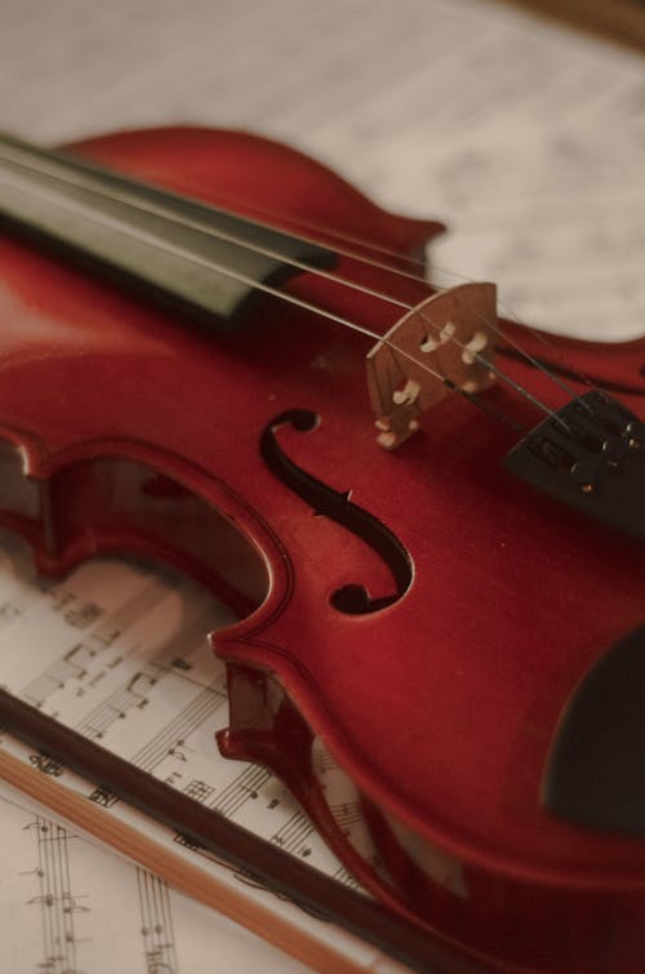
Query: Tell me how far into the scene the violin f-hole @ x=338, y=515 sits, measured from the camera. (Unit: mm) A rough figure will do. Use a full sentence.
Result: The camera depth at the violin f-hole @ x=338, y=515 is 499 mm.
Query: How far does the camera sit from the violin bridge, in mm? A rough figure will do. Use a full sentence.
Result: From where the picture was taken, the violin bridge is about 513 mm away.
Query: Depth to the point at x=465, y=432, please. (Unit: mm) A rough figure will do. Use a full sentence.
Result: In camera coordinates, the point at x=465, y=432 has a depth of 514 mm.
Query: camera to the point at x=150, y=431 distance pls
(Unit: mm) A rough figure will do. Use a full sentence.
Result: The camera sees the point at x=150, y=431 at a depth of 532 mm.
